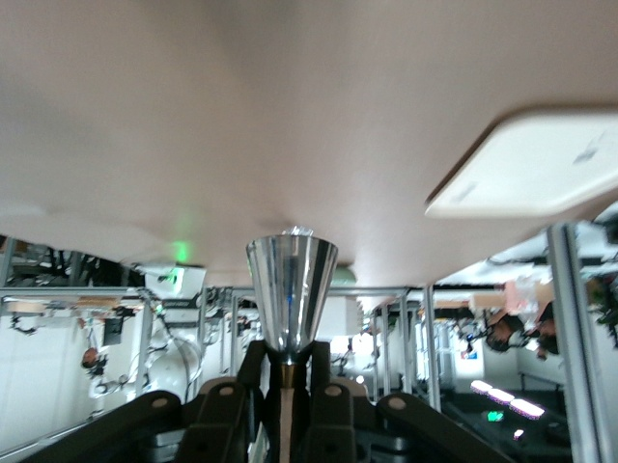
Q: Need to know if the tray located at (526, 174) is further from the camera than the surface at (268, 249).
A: yes
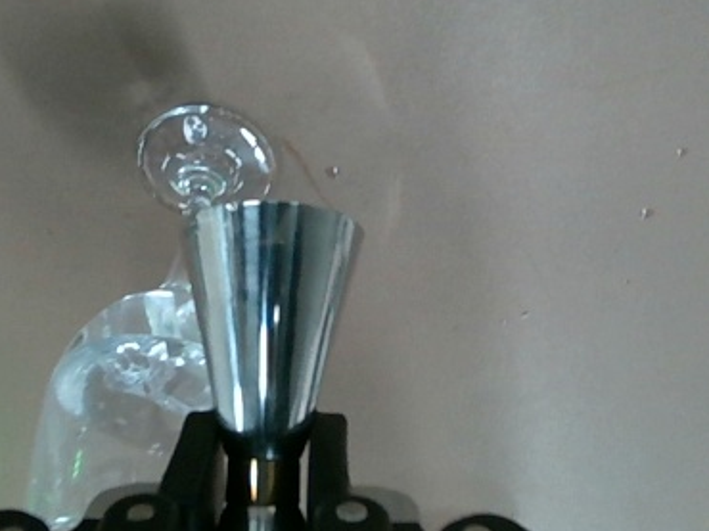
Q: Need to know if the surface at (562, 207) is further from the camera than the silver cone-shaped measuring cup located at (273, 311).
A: yes
